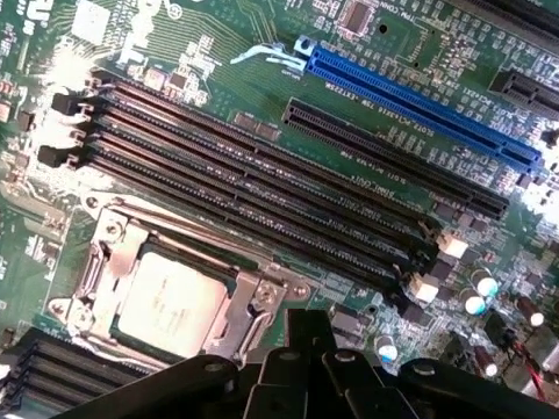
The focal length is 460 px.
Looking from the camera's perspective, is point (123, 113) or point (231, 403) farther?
point (123, 113)

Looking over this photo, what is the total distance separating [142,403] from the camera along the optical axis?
0.293ft

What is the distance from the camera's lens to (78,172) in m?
0.18

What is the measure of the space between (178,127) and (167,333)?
89 mm

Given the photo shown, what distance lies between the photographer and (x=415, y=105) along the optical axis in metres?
0.16

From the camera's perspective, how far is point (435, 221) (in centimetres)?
17.9

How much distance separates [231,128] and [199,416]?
10.6cm

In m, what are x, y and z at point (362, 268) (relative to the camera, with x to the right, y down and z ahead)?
(0.033, 0.024, 0.187)

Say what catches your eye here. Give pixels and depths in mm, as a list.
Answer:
- socket [178, 295]: 191 mm
- motherboard [248, 24]: 162 mm

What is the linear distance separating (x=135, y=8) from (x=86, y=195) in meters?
0.08

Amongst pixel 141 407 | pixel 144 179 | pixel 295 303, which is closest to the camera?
pixel 141 407

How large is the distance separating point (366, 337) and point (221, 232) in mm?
79

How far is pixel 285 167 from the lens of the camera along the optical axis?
17.3 cm

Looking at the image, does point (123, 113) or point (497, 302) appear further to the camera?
point (497, 302)

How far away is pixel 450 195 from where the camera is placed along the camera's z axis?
0.17m

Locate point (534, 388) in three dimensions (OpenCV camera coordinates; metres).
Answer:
(0.104, 0.073, 0.189)

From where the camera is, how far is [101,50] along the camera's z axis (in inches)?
6.57

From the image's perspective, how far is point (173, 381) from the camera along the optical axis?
0.322 feet
